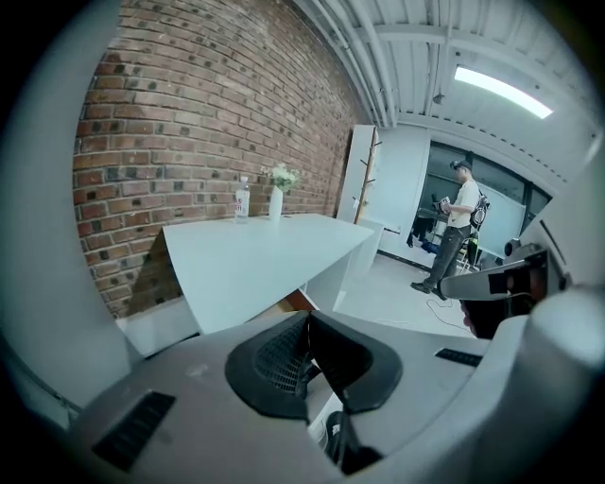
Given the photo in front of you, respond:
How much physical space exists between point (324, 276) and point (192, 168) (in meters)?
1.011

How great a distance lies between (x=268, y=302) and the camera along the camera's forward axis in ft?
0.786

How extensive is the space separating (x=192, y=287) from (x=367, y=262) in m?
1.811

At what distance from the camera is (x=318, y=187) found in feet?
4.425

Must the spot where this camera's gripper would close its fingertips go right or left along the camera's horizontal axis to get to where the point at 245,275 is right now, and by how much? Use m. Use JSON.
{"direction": "left", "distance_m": 0.140}

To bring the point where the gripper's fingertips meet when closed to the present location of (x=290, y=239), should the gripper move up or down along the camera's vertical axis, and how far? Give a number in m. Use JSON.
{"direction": "up", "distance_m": 0.064}

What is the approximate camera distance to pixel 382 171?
233.8 cm

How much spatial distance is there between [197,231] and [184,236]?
0.238 ft

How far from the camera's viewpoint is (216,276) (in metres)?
0.273

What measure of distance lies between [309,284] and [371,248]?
98.5 centimetres

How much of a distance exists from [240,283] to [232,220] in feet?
1.676

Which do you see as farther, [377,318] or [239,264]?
[377,318]

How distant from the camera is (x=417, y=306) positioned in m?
1.292

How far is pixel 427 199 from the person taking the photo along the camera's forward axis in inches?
89.80

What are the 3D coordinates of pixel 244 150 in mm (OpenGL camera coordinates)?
(-315, 478, -640)

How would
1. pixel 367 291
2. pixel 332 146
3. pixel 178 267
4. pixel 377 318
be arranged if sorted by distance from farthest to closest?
1. pixel 367 291
2. pixel 332 146
3. pixel 377 318
4. pixel 178 267

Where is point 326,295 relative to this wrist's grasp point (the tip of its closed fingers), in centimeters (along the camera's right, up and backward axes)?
(15.9, -35.7, -94.5)

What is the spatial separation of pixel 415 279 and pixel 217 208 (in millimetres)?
2637

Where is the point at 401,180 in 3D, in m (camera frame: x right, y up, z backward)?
(1.778, 1.148, -2.226)

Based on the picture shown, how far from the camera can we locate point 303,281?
322 mm

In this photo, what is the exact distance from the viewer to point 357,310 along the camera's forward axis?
1204 mm

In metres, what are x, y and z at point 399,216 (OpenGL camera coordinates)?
(1.772, 0.492, -2.379)

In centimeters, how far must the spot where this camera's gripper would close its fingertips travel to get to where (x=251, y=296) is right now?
17.8

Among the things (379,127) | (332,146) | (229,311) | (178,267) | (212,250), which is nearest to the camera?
(229,311)

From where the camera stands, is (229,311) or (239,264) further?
(239,264)

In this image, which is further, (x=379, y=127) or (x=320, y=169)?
(x=379, y=127)

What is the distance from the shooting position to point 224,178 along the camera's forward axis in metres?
0.615
